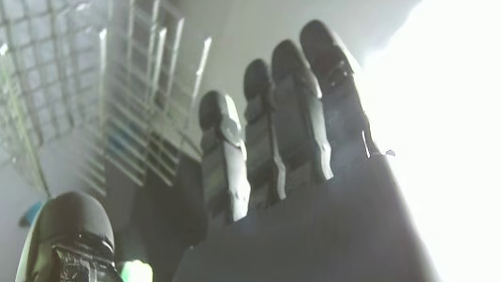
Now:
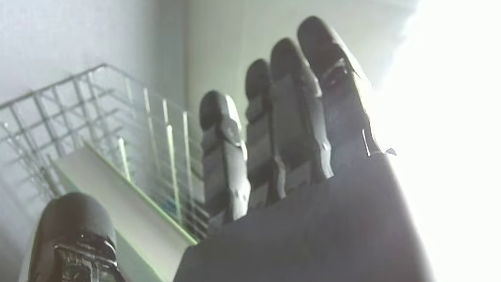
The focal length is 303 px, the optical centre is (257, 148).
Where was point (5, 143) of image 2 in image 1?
out of view
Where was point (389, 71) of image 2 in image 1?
[396, 29]
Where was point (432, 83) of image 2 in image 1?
[433, 51]
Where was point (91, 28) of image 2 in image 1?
out of view
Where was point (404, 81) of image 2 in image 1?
[407, 43]
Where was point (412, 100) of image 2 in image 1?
[409, 65]
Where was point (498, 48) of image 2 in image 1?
out of view
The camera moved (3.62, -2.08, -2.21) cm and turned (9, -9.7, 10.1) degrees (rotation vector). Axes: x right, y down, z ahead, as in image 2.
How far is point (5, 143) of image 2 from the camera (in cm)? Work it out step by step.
Same point in image 1: out of view, so can't triangulate
Depth by eye: about 28.2 cm
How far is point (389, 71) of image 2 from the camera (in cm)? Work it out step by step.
Same point in image 1: (396, 29)
Lens distortion: small
With the camera's turn undone = (396, 29) rotated by (-9, 9.7, -10.1) degrees = (433, 46)
Disparity in x = 433 - 389 = 44 px
Pixels from centre = 433 - 257 = 176 px
Depth = (focal length * move right - pixels from centre * move ahead) / disparity = (303 * 3.62 - 176 * (-2.21)) / 44 = (1096.86 - (-388.96)) / 44 = 1485.82 / 44 = 33.8 cm
